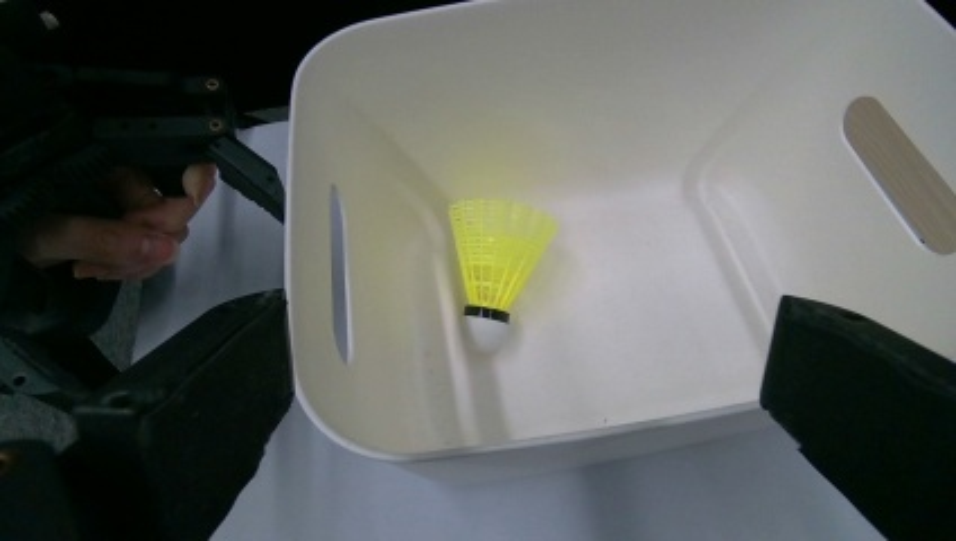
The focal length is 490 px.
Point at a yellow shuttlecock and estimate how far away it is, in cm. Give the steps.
Location: (497, 264)
Opposite edges: (502, 201), (502, 343)
Size in the image = 343 - 201 = 142 px
Real size ≈ 8.3 cm
Distance from the camera = focal length · real size / size in the image = 490 · 8.3 / 142 = 28.6 cm
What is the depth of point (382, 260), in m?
0.269
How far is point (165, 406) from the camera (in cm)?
5.7
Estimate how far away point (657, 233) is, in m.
0.318
